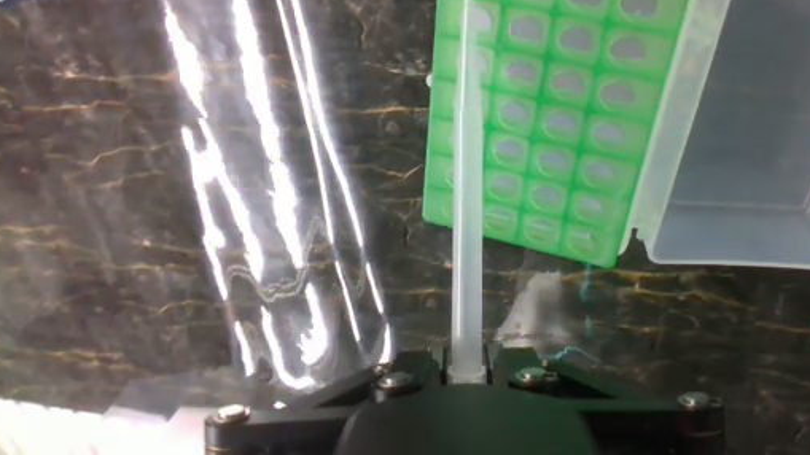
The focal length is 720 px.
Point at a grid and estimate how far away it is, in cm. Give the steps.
Position in the image: (576, 11)
Edge pixels: (432, 64), (653, 119)
Span in pixels = √((653 − 432)² + (119 − 64)²) = 228 px
Real span ≈ 8.1 cm
Depth = focal length × real span ÷ span in pixels = 720 × 8.1 ÷ 228 = 25.6 cm
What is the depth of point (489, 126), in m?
0.271
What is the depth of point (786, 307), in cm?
44.0
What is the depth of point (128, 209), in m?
0.564
